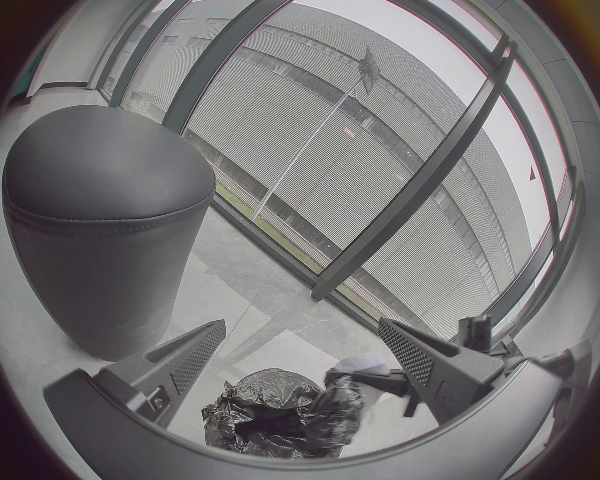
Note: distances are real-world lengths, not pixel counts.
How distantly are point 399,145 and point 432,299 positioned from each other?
1043mm

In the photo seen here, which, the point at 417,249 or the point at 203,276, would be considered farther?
the point at 417,249

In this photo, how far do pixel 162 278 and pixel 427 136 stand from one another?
114.9cm

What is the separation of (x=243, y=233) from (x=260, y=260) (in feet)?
0.707

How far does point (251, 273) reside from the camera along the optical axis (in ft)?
2.474

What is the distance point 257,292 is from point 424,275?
1.015m

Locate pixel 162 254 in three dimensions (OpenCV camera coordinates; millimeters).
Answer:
(-134, 13, 127)

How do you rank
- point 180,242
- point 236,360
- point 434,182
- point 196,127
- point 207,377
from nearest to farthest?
1. point 180,242
2. point 207,377
3. point 236,360
4. point 434,182
5. point 196,127

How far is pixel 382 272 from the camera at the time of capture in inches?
36.78

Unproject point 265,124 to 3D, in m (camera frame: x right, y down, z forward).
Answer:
(-0.199, -0.660, 0.783)

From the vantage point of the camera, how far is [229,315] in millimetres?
520

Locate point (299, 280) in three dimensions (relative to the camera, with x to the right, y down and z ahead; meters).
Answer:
(-0.003, 0.245, 0.977)

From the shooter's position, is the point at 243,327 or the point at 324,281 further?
the point at 324,281

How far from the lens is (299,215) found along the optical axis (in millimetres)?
943

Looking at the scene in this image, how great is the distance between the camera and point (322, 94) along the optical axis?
2.203 ft

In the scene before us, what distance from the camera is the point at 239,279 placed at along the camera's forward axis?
67.9 centimetres

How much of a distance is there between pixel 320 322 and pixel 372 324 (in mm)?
486

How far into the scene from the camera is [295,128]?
0.768m

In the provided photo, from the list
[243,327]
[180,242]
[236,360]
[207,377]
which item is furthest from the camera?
[243,327]

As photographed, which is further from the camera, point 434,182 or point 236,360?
point 434,182

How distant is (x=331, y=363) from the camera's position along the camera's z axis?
0.615 meters

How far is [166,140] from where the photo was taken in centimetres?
16.9

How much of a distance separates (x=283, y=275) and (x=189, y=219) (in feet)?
2.634
